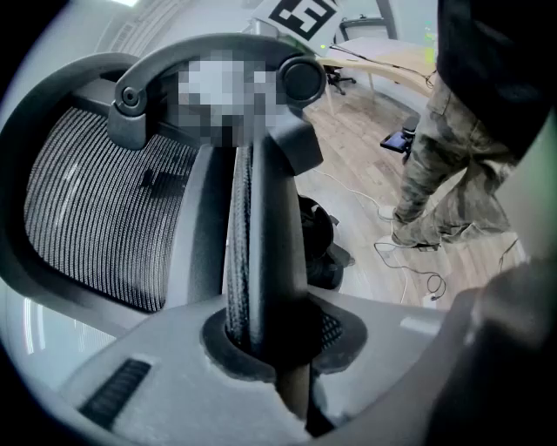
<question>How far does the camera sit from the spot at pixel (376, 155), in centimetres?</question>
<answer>93.8 centimetres</answer>
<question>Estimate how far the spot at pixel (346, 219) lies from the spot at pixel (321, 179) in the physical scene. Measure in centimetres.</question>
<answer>45.1 centimetres</answer>
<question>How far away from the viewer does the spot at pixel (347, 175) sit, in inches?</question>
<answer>41.0 inches</answer>
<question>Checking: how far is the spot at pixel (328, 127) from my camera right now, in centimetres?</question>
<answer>129.0 centimetres</answer>
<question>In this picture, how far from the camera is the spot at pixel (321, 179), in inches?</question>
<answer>45.9 inches</answer>
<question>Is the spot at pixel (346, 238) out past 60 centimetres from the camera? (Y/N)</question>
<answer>Y</answer>
